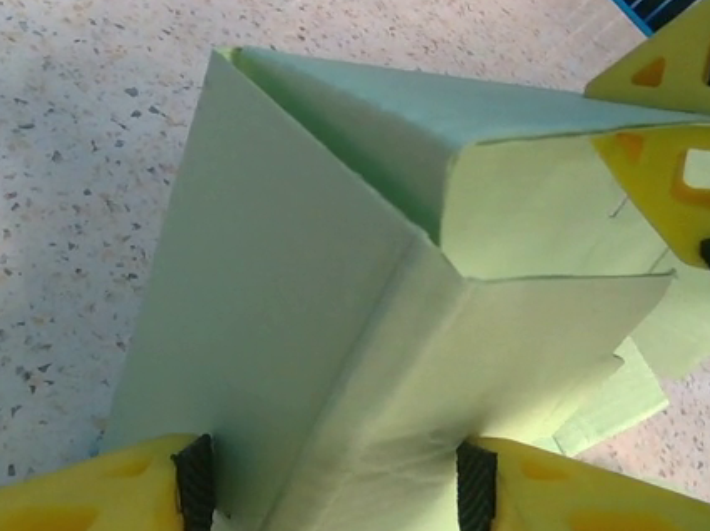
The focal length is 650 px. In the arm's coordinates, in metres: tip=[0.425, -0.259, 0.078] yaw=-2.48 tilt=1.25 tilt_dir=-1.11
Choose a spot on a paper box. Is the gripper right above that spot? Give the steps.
Paper box: at (403, 264)
Where the gripper would land: (332, 470)
Offset right in the image ≈ -0.016 m, ignoring height (the point only appears right of the landing spot because of the viewpoint)
Offset up in the image ≈ 0.004 m
Image right, in the arm's axes = (cos(yaw), sin(yaw)) = (cos(-2.48), sin(-2.48)) = (-0.789, -0.614)
Image up, in the arm's axes = (-sin(yaw), cos(yaw)) = (0.614, -0.789)
Move = offset right × image right + offset up × image up = -0.016 × (-0.789, -0.614) + 0.004 × (0.614, -0.789) = (0.015, 0.007) m
Target = tip + move = (0.425, -0.259) + (0.015, 0.007) = (0.440, -0.252) m
Distance to move = √(0.015² + 0.007²) = 0.017 m
Lined up (within 0.02 m)? 0.017 < 0.02, so yes
